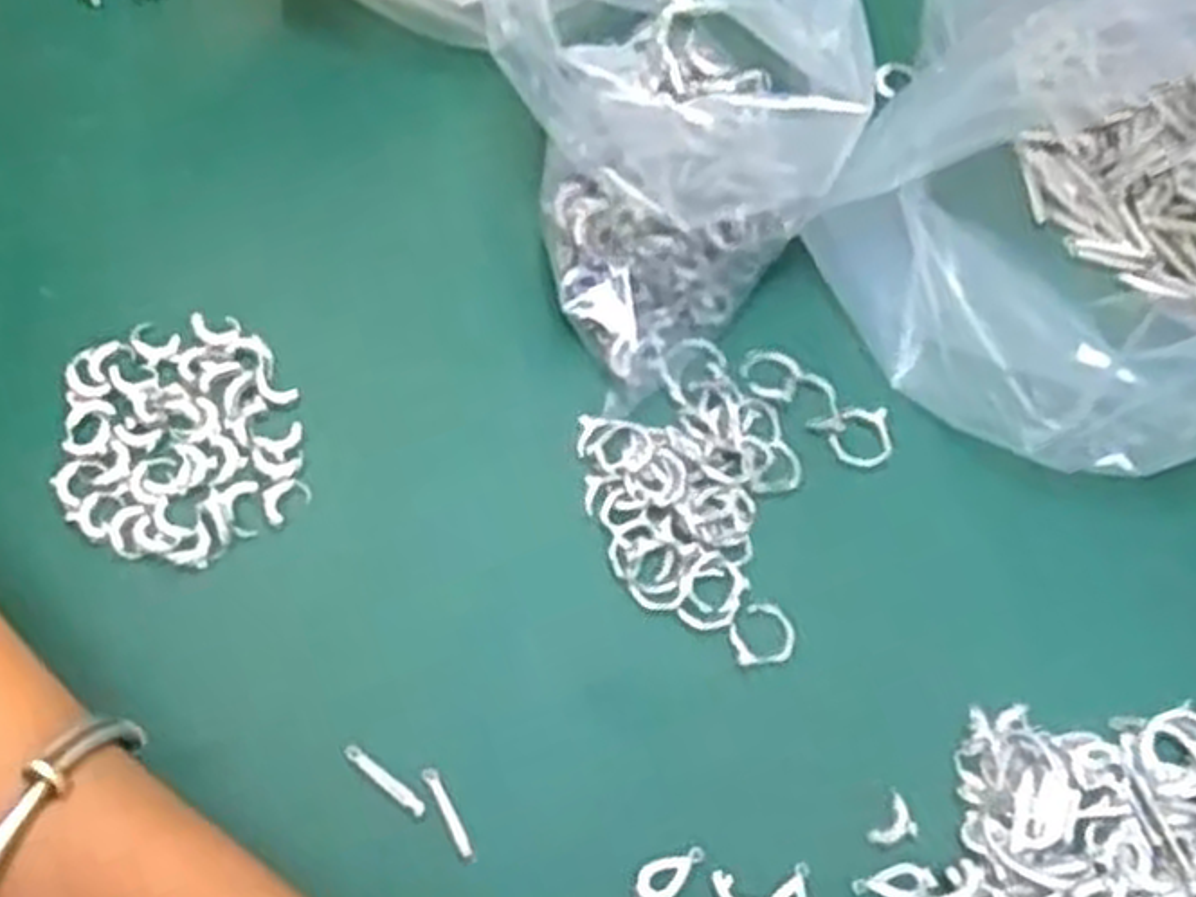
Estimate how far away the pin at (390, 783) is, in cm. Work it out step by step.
Edge pixels: (345, 747), (426, 815)
Physical size: about 2.7 cm
Size in the image = sqrt((426 - 345)^2 + (815 - 747)^2) = 106 px
Focal length: about 1380 px
Depth = focal length * physical size / size in the image = 1380 * 2.7 / 106 = 35.2 cm
